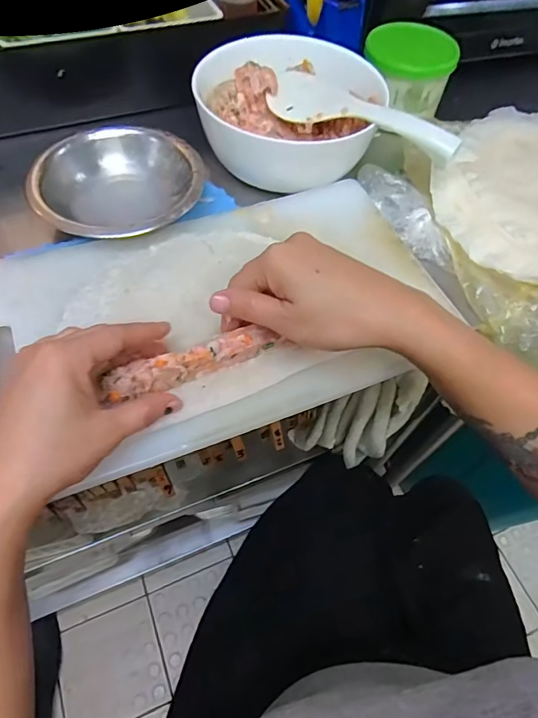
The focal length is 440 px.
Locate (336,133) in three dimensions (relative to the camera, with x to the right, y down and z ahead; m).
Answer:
(0.069, -0.229, 0.450)

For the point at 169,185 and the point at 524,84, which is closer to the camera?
the point at 169,185

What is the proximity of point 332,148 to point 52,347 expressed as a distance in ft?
1.004

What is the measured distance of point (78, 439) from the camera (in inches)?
9.80

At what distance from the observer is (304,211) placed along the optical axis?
0.421m

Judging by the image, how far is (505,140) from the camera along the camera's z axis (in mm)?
473

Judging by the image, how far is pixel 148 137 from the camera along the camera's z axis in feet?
1.385

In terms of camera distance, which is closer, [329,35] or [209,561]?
[329,35]

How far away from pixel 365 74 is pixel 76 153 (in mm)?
290

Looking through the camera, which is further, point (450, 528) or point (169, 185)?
point (450, 528)

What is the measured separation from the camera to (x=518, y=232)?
40.0cm

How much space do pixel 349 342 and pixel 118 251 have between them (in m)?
0.225

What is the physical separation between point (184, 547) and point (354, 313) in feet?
2.695

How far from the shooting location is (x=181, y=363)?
30.6cm

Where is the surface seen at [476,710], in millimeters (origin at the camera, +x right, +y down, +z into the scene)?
(98, 166, 210)

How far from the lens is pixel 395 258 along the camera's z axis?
392 mm

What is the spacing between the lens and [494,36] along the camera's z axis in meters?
0.574

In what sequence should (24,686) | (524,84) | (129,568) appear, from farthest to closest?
(129,568)
(524,84)
(24,686)

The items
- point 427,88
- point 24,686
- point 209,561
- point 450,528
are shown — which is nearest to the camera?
point 24,686

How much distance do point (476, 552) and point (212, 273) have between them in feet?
1.597

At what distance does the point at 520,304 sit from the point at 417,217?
0.392ft

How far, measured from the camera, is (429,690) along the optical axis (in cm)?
22.9

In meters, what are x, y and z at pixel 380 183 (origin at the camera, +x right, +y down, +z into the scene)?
(0.111, -0.175, 0.443)
